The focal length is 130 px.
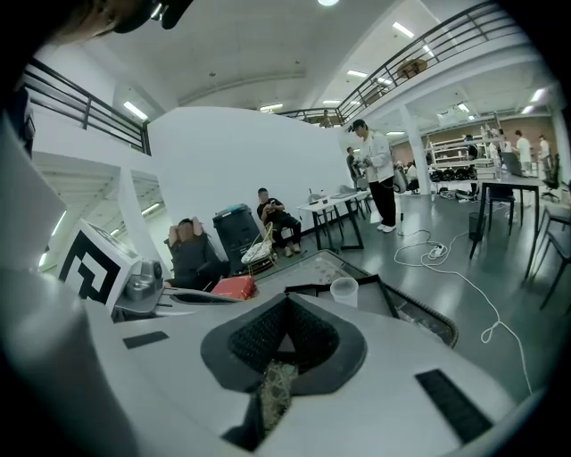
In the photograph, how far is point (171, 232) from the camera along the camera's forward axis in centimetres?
137.8

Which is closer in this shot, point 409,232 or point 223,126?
point 409,232

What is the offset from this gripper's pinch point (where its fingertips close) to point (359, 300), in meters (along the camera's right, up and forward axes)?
(0.211, -0.145, 0.215)

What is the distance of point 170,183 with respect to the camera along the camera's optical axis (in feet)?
6.876

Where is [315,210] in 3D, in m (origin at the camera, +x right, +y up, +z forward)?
(0.301, 0.195, 1.372)

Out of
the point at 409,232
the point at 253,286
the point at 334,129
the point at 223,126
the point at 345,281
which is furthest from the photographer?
the point at 334,129

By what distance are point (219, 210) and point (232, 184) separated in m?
0.542

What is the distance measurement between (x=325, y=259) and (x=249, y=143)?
8.676ft

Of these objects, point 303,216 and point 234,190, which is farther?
point 303,216

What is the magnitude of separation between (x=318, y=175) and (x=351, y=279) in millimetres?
2856

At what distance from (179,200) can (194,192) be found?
1.123 ft

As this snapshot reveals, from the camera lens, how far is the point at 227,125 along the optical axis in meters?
2.143

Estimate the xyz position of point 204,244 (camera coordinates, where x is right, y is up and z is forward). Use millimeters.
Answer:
(-945, -175, 1423)

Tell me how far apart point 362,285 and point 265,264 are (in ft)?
5.801

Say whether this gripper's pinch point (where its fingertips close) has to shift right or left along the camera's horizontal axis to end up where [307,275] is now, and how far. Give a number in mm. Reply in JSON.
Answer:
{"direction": "right", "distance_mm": 96}

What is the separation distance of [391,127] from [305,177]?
4.464m

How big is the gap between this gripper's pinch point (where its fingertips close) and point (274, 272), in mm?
560

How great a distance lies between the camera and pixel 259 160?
2.423 metres

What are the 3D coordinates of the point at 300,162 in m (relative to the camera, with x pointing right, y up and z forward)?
(0.290, 1.380, 2.640)

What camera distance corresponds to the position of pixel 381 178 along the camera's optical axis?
1.556 metres

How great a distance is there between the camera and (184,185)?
2.163 meters

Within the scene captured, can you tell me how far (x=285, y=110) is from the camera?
5722 mm

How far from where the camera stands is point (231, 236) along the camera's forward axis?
6.064ft

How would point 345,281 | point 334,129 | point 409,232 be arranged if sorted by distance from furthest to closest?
point 334,129
point 409,232
point 345,281

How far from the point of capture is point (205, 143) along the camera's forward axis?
83.22 inches

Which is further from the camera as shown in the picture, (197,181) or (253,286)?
(197,181)

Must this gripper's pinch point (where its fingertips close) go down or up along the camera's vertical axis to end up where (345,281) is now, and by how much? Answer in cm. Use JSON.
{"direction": "down", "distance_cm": 8.3}
